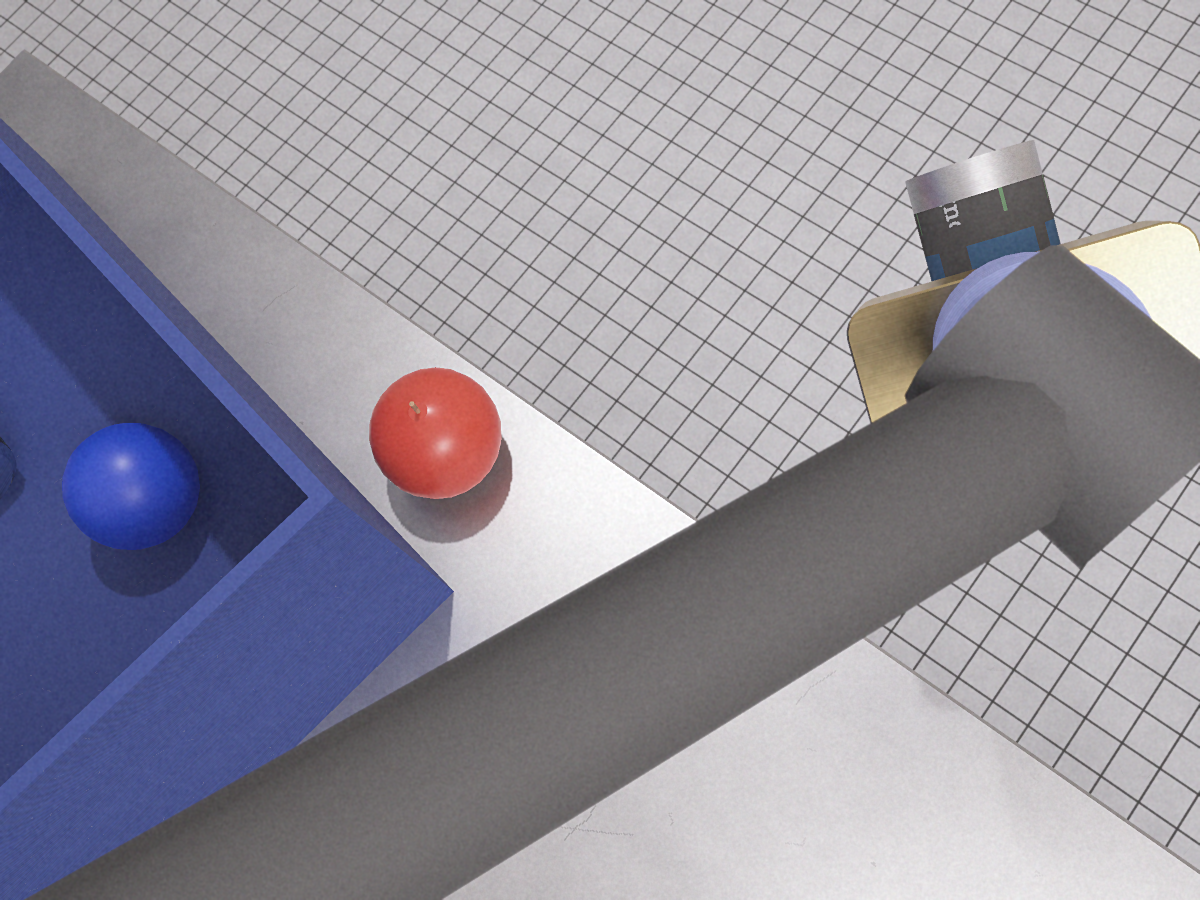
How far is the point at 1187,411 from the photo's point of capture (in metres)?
0.234

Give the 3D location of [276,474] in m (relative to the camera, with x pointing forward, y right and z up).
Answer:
(0.610, -0.178, -0.013)

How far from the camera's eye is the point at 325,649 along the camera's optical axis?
1.664 feet

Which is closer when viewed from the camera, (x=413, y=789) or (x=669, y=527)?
(x=413, y=789)

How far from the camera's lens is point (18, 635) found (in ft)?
1.970

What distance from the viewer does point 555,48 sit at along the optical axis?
1650 millimetres

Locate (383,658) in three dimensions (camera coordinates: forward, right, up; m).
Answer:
(0.568, -0.111, -0.107)

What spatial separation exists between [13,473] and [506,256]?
3.237 ft

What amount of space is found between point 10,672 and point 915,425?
0.536 metres

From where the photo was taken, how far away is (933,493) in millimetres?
232

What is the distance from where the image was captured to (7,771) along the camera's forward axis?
0.576m

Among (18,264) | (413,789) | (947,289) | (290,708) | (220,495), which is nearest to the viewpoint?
(413,789)

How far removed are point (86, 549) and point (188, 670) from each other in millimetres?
225

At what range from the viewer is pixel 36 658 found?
0.595 meters

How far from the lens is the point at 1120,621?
49.96 inches

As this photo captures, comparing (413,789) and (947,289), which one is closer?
(413,789)

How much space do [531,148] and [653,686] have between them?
1468 mm
